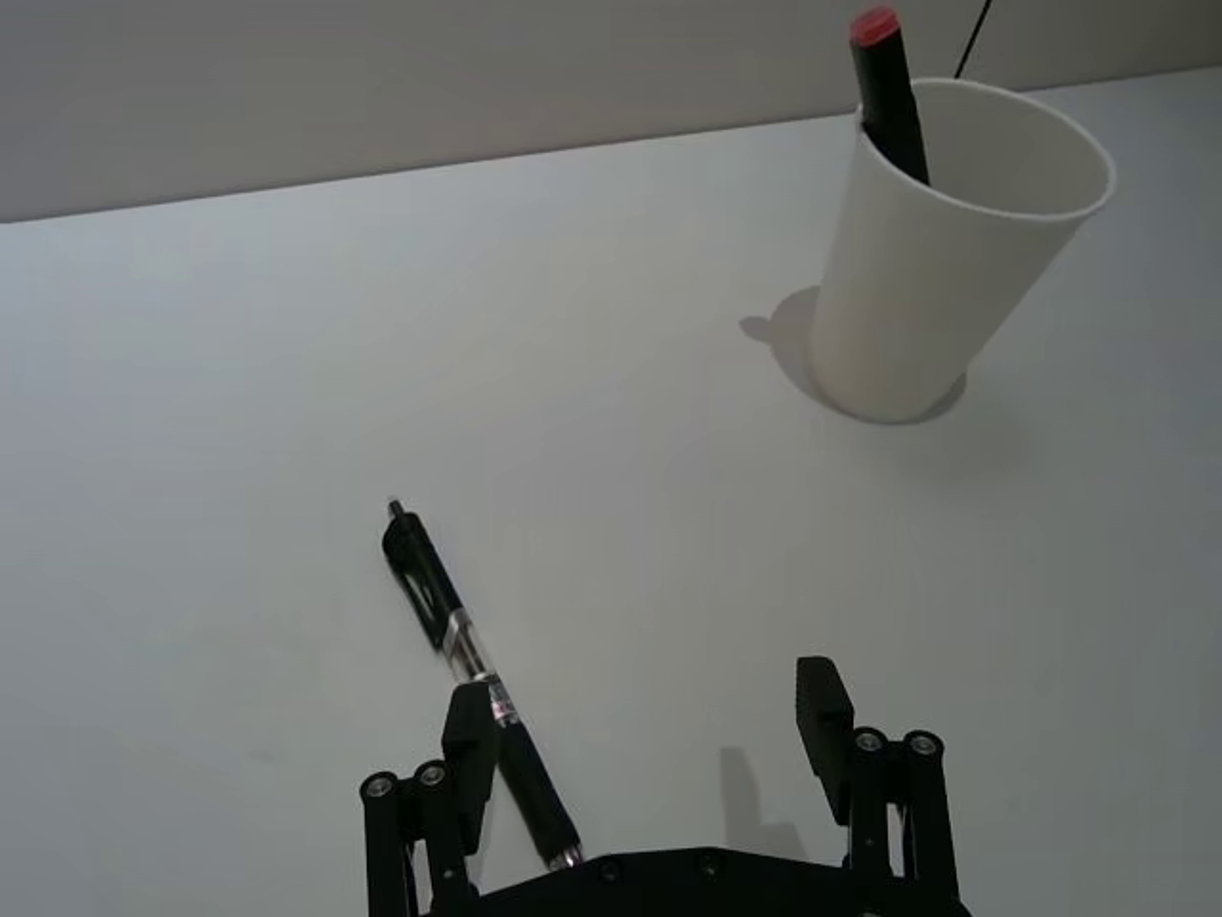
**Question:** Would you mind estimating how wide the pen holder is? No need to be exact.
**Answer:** Looks like 75 mm.

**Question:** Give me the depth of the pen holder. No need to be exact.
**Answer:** 251 mm or so.

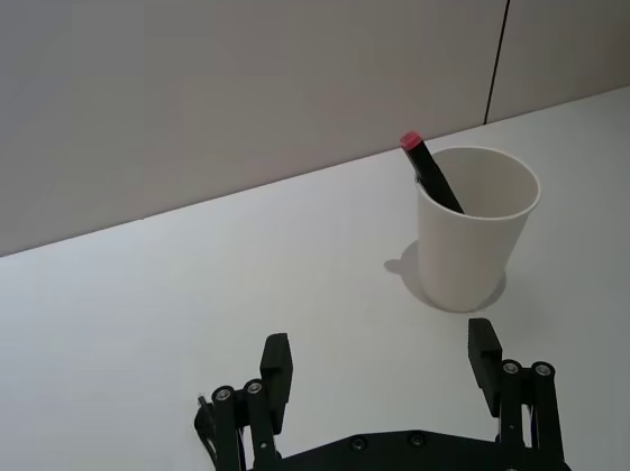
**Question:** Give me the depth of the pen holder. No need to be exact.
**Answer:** 303 mm or so.

